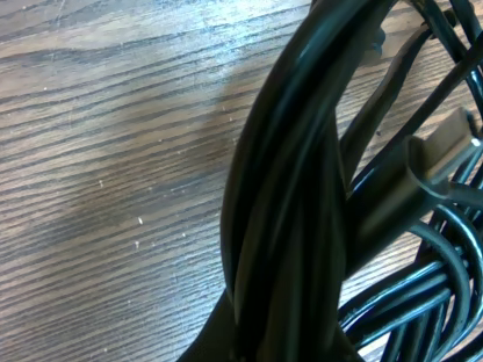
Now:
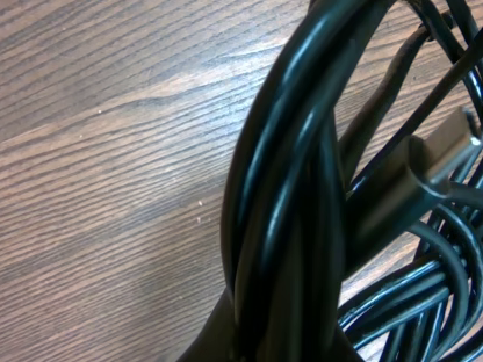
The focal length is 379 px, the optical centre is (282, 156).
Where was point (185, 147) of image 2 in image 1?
[120, 135]
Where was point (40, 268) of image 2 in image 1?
out of view
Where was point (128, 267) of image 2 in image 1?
[24, 308]
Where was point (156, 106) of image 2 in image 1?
[73, 64]
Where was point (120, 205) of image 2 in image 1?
[10, 219]
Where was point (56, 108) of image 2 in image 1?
out of view
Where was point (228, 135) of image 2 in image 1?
[190, 121]
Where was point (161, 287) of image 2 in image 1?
[77, 336]
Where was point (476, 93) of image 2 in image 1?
on the gripper
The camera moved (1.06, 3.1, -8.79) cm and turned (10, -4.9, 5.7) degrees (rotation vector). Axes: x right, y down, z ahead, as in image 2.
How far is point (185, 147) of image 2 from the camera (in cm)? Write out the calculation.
Same point in image 1: (120, 135)
Lens distortion: small
With the camera's turn undone = (120, 135) rotated by (-10, 4.9, -5.7) degrees = (158, 215)
Shift in y = 215 - 147 = 68 px
Pixels from centre = 215 - 156 = 59 px
Depth = (focal length * move down - pixels from centre * move ahead) / shift = (379 * 3.1 - 59 * (-8.79)) / 68 = (1174.9 - (-518.61)) / 68 = 1693.51 / 68 = 24.9 cm
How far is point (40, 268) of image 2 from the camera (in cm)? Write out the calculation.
Same point in image 1: out of view, so can't triangulate
Estimated depth: about 23.4 cm
